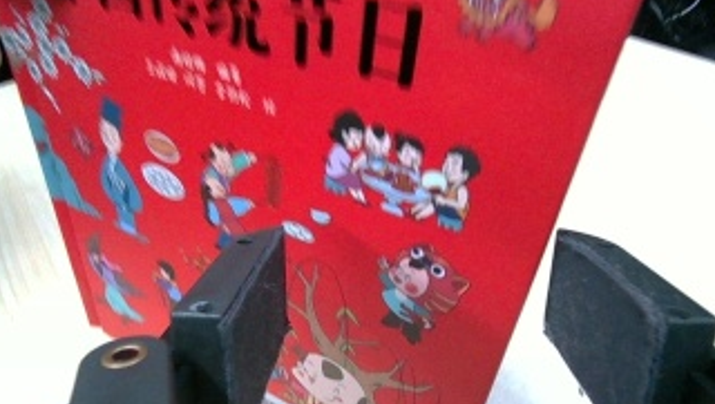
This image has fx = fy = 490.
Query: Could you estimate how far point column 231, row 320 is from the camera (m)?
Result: 0.068 m
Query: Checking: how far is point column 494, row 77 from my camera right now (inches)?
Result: 3.4 in
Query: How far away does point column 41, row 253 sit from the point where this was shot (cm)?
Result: 28.2 cm
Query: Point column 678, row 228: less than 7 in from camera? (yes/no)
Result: No
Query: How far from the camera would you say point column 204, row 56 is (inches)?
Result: 4.7 in
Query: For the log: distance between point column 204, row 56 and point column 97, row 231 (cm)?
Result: 10.1 cm
